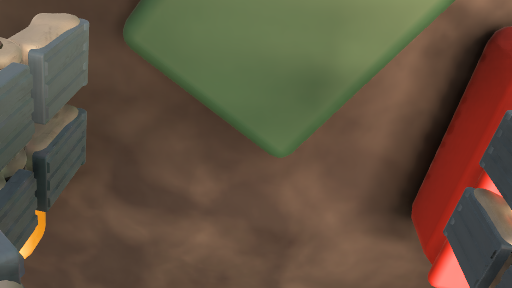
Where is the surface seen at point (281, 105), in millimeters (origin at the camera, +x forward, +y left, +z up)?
(243, -13, 19)

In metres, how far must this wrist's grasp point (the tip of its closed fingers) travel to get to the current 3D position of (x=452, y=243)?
0.064

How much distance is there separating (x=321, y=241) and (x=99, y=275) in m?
0.163

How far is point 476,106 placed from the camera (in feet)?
0.791

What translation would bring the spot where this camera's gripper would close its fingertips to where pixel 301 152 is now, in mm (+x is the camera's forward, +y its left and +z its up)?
(143, -19, -8)

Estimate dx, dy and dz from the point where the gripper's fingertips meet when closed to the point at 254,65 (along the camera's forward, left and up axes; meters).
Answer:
(0.085, 0.009, 0.035)

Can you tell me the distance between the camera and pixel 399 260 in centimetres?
33.1

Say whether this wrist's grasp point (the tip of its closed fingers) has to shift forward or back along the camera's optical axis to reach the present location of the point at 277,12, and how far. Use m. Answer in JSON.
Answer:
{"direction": "forward", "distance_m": 0.071}

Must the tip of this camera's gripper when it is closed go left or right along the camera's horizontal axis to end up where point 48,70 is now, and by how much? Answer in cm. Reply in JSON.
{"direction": "left", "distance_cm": 5.7}

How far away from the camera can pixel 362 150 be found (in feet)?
0.948

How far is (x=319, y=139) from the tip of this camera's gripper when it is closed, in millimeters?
141

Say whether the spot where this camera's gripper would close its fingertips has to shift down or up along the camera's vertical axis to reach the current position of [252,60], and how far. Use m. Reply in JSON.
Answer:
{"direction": "up", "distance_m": 0.037}

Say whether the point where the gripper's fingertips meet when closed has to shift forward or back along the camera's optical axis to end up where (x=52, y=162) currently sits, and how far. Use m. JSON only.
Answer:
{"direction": "back", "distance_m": 0.022}

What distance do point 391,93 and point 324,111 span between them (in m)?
0.049

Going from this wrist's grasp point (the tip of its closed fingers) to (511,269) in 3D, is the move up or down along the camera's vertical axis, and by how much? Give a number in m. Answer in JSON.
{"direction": "down", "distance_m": 0.035}

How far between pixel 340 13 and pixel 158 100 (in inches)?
4.60

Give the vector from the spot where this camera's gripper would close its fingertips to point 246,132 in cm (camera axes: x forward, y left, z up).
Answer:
(10.5, 1.4, 0.3)

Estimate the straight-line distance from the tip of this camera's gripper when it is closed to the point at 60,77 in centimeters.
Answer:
6.5

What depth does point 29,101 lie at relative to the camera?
106mm

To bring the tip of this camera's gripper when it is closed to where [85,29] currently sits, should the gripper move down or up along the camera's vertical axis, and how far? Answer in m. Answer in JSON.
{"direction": "up", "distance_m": 0.028}
